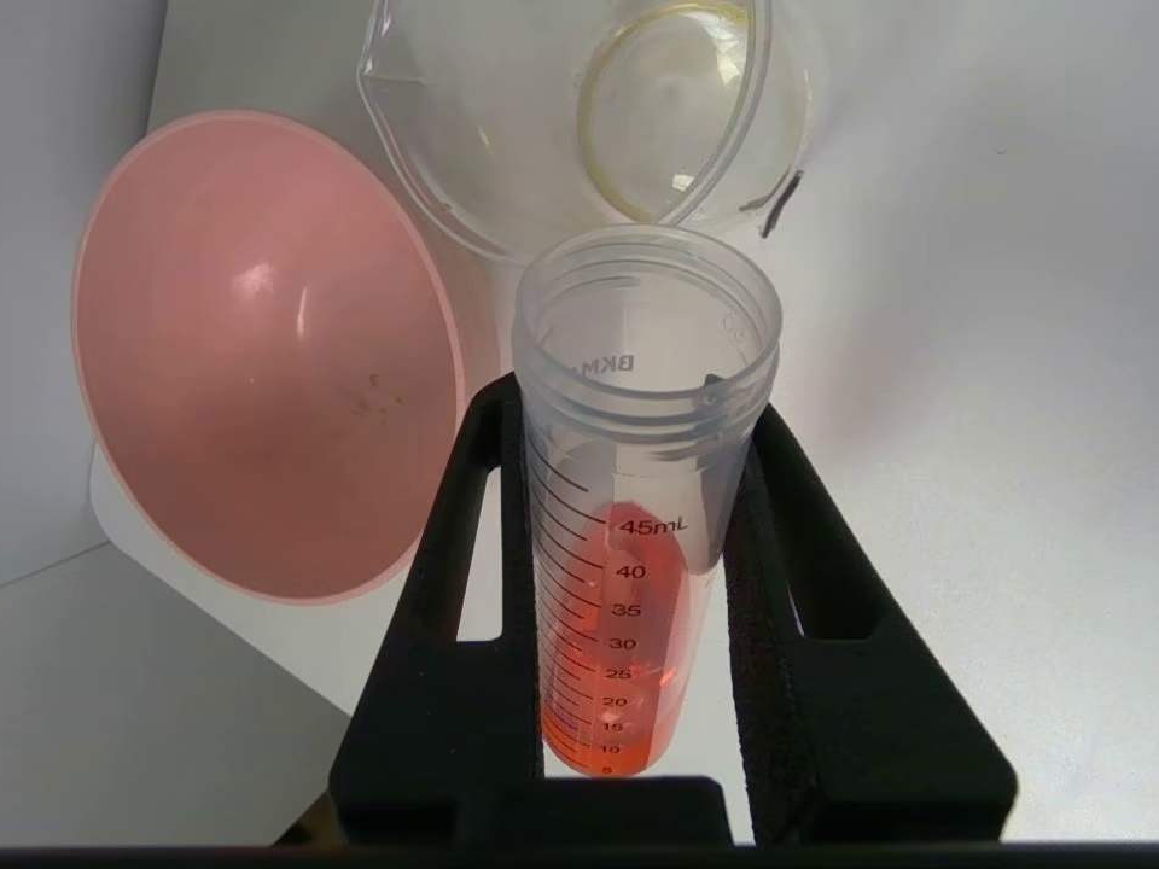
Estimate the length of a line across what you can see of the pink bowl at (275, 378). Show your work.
True size ≈ 14.7 cm
Edges: (169, 126), (369, 588)
Size in pixels = √((369 − 169)² + (588 − 126)²) = 503 px
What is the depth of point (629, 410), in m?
0.09
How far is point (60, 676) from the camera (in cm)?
41.9
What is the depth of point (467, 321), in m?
0.24
